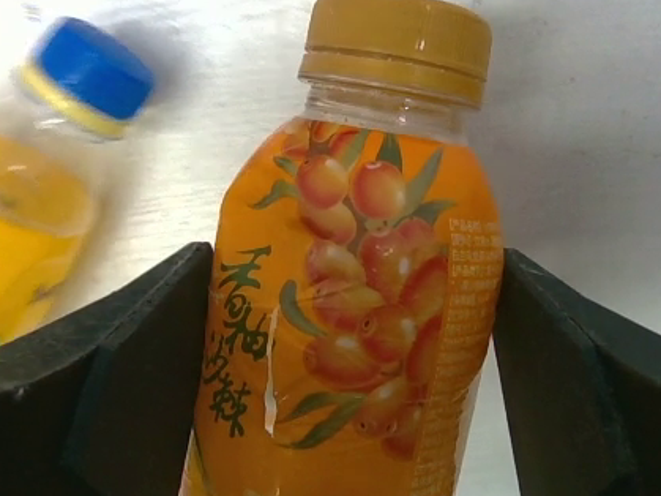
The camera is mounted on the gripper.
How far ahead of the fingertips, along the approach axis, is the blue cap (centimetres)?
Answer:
4.0
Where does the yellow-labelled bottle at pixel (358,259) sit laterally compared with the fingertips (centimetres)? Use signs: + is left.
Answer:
-0.2
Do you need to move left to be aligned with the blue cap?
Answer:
Yes
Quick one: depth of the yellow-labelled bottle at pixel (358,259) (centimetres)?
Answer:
11.5
